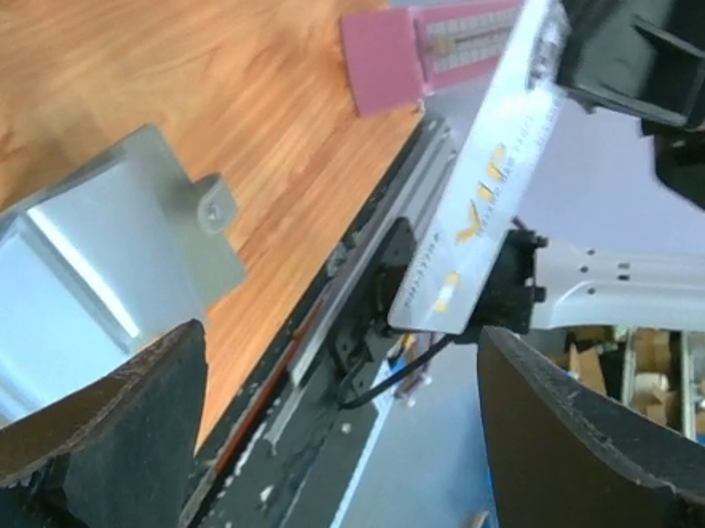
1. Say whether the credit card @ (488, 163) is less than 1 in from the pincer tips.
nope
